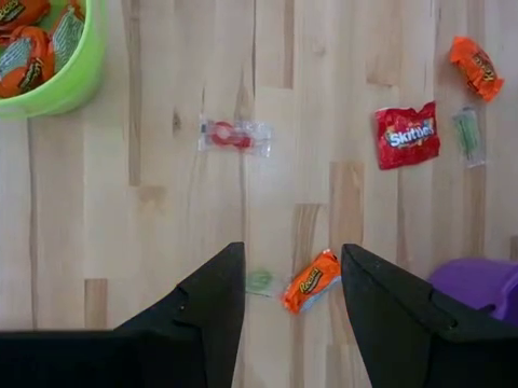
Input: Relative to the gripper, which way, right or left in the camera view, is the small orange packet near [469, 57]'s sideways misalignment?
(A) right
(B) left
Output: A
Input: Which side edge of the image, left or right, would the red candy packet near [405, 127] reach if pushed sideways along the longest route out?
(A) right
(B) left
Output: B
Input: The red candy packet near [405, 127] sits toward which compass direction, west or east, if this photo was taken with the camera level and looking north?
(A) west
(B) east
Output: B
